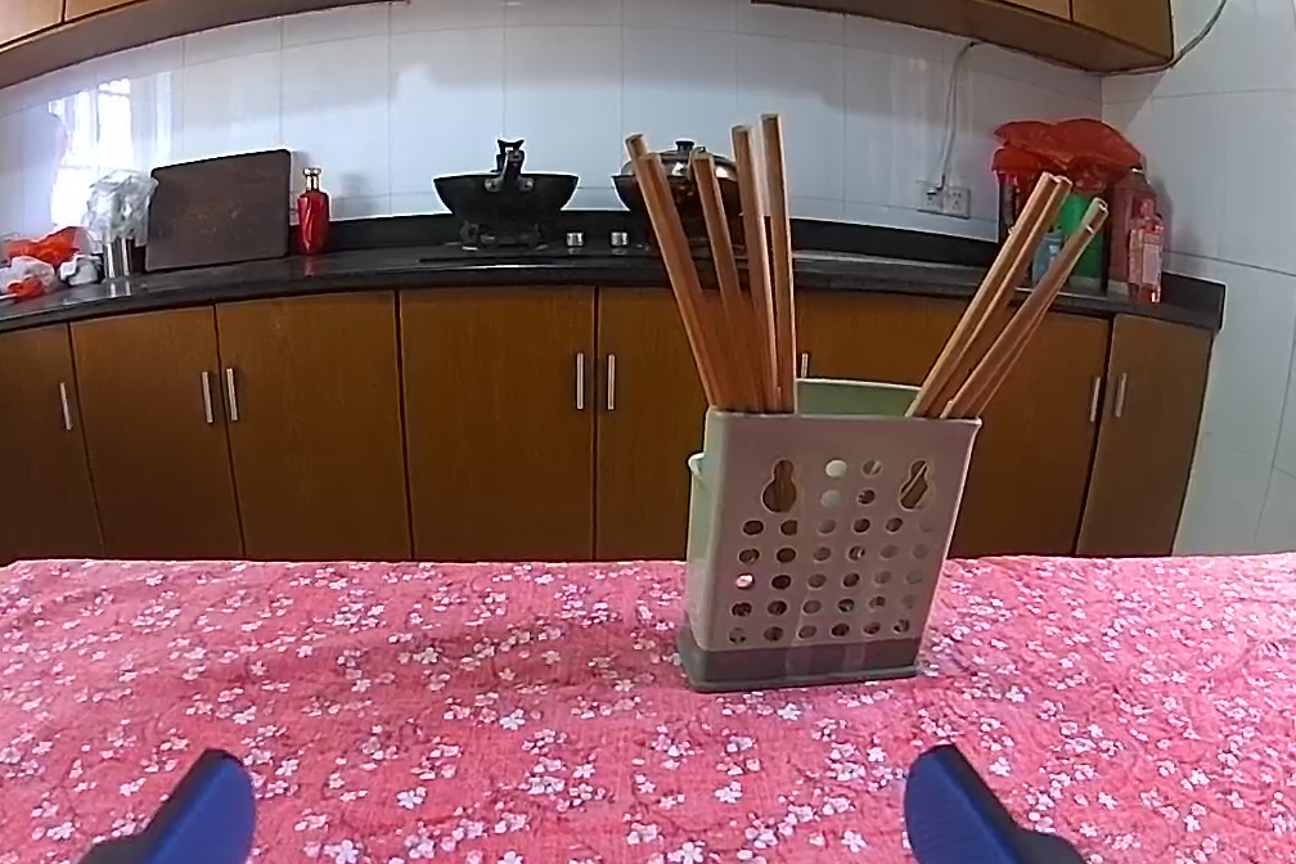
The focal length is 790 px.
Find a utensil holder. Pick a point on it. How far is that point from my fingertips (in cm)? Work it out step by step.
Where the fingertips would meet: at (581, 745), depth ≈ 13.1 cm
Utensil holder: at (819, 516), depth ≈ 35.5 cm
Forward = object depth - fingertip depth = 35.5 - 13.1 = 22.4 cm
Right of the fingertips ≈ 11.0 cm
Down from the fingertips ≈ -4.6 cm
Straight-line distance = sqrt(forward^2 + right^2 + down^2) = sqrt(22.4^2 + 11.0^2 + (-4.6)^2) = 25.4 cm
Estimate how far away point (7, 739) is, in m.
0.309
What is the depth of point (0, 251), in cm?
186.2
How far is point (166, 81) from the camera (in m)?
1.734
